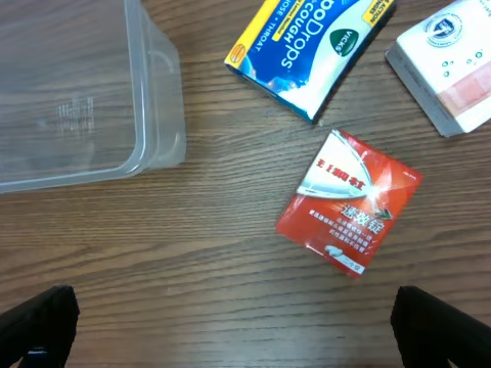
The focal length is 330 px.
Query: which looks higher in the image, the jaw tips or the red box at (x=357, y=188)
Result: The red box at (x=357, y=188) is higher in the image.
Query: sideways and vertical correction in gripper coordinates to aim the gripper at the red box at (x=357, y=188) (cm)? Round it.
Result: The sideways and vertical offset from the gripper's axis to the red box at (x=357, y=188) is 9 centimetres to the right and 3 centimetres down.
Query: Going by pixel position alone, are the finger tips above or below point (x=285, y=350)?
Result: The finger tips appear above point (x=285, y=350) in the 2D image.
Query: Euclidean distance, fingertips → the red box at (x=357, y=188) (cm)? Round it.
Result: The gap from the gripper tips to the red box at (x=357, y=188) is around 17 centimetres.
